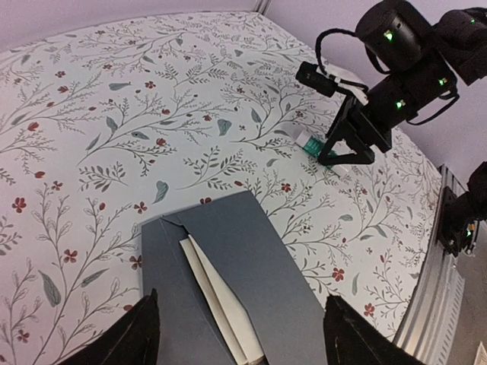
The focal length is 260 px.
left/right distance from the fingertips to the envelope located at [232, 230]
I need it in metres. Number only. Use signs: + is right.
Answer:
-0.009
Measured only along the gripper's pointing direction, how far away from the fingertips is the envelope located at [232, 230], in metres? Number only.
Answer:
0.143
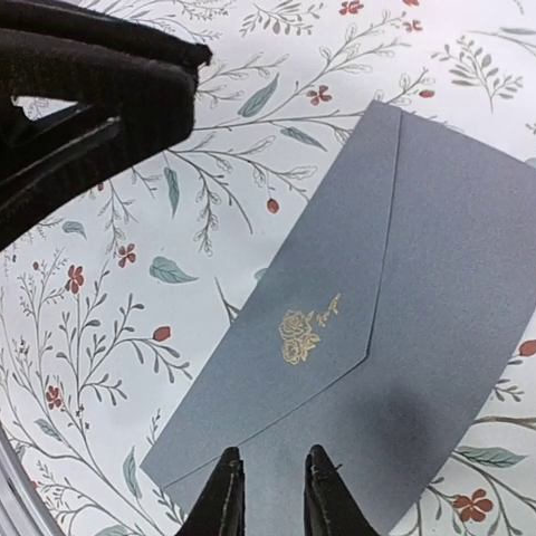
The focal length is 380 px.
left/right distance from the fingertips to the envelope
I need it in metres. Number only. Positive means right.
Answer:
0.042
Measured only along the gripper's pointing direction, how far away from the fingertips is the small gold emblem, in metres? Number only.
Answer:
0.072
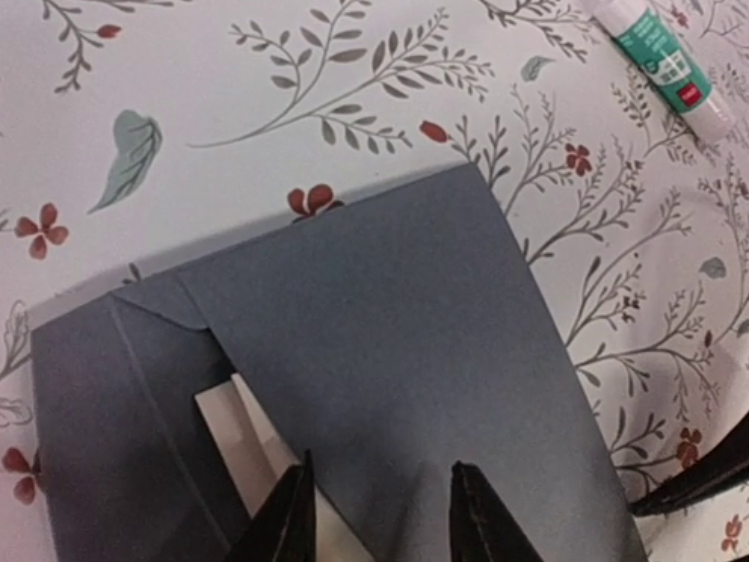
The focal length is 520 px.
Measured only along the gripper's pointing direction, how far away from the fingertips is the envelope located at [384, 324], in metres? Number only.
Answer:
0.035
